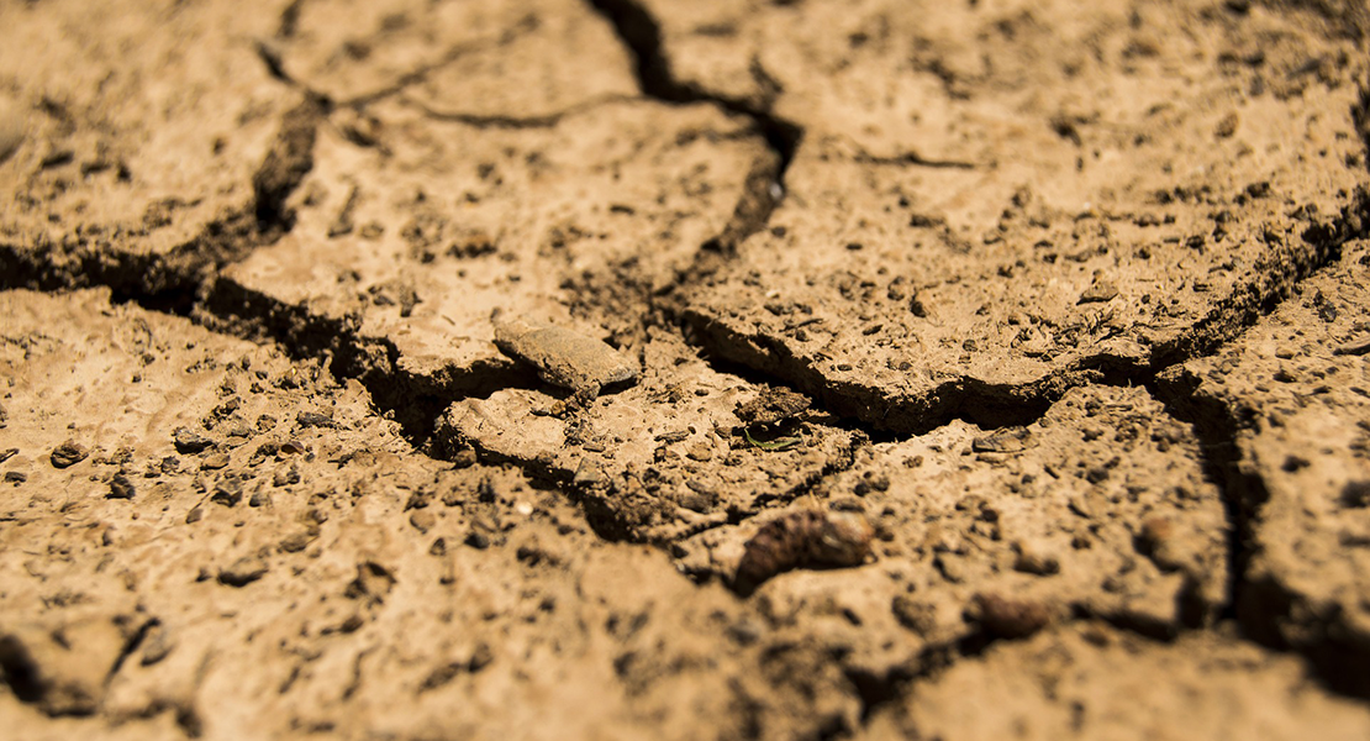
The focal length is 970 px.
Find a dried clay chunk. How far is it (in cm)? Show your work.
Pixel: (564, 356)
Endpoints: (495, 331), (636, 379)
Size in pixels = sqrt((636 - 495)**2 + (379 - 331)**2) = 149 px
Real size ~ 3.2 cm
Depth = focal length * real size / size in pixels = 970 * 3.2 / 149 = 20.8 cm
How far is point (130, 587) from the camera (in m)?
0.17
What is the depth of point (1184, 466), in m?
0.18
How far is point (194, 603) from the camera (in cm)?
17.2
